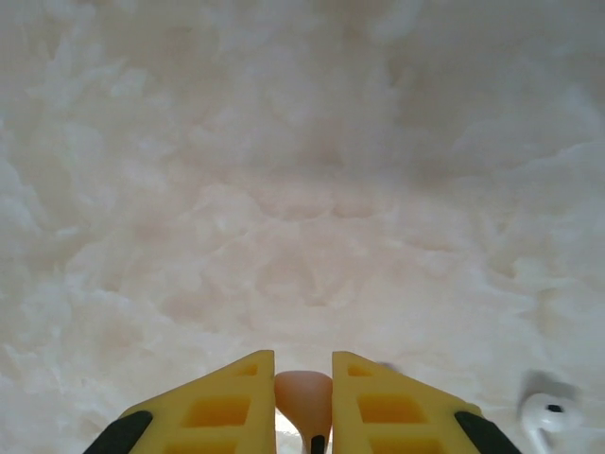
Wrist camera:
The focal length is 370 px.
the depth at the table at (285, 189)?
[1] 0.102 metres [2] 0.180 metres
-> [2] 0.180 metres
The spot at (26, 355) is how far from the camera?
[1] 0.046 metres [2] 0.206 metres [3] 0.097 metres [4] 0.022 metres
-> [2] 0.206 metres
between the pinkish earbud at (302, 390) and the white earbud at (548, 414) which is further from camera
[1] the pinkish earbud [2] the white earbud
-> [2] the white earbud
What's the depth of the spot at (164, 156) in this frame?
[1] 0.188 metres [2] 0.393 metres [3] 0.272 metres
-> [1] 0.188 metres
